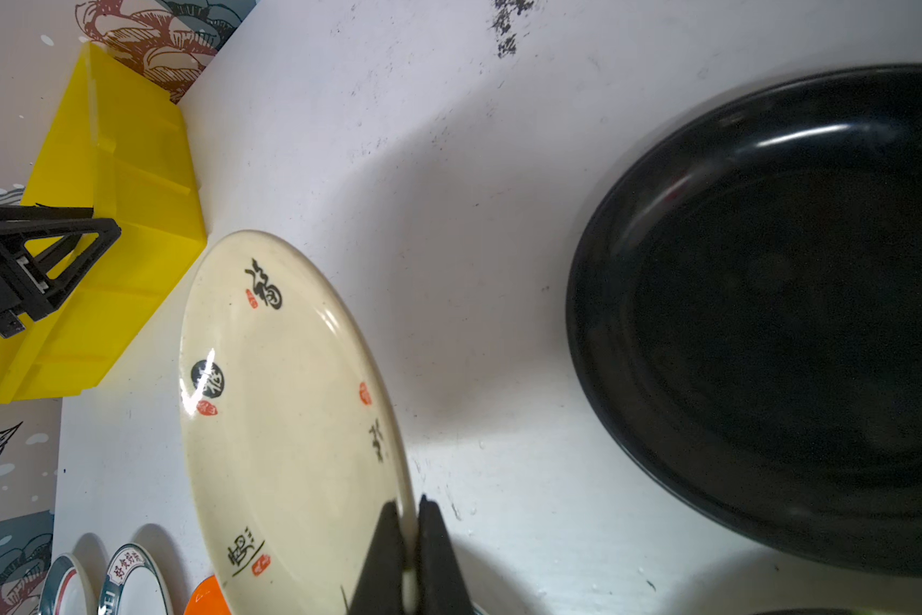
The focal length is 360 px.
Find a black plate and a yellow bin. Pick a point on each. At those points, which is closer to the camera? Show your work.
Black plate: at (748, 291), depth ≈ 13.8 cm
Yellow bin: at (112, 163), depth ≈ 33.0 cm
Depths: 13.8 < 33.0
Closer to the camera: black plate
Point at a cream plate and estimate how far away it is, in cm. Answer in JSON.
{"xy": [295, 455], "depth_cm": 14.4}
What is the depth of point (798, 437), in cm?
12.5
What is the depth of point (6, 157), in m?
0.538
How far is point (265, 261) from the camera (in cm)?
12.7
